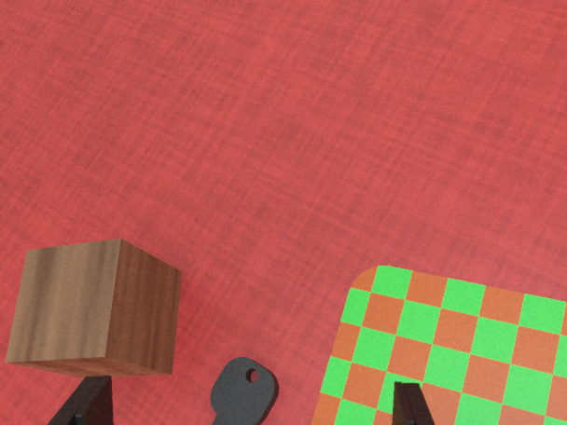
| the block offset left or right of the jaws (cm) | left 4.6 |
| the key depth (cm) | 17.2 |
| lateral and vertical end effector move to the spot at pixel <517, 314> (cm) | right 6.7, then up 1.1 |
| the key sideways correction (cm) | left 0.7 |
| remaining fingertip advance to the block (cm) | 3.8 |
| claw tip to the spot at pixel <410, 294> distance (cm) | 6.2 |
| required vertical gripper shift to the block, wrist frame (cm) | up 1.0 |
